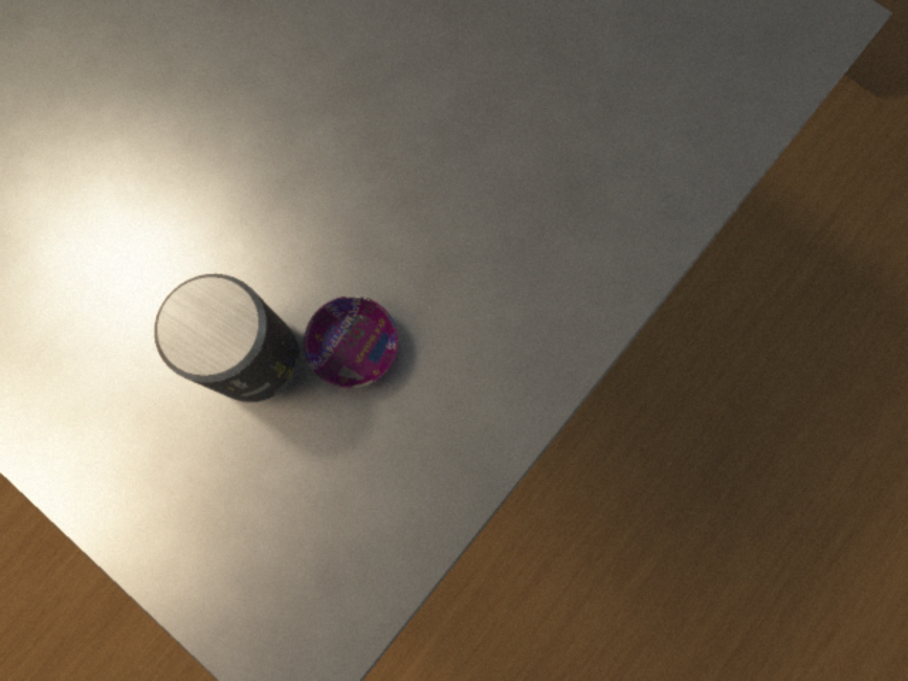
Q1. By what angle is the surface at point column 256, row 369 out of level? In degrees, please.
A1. ~90°

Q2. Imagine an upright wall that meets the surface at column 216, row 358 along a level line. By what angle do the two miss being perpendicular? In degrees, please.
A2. ~0°

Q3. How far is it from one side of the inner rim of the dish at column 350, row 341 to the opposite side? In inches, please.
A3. ~3 in

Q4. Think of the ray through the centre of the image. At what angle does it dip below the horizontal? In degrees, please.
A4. ~78°

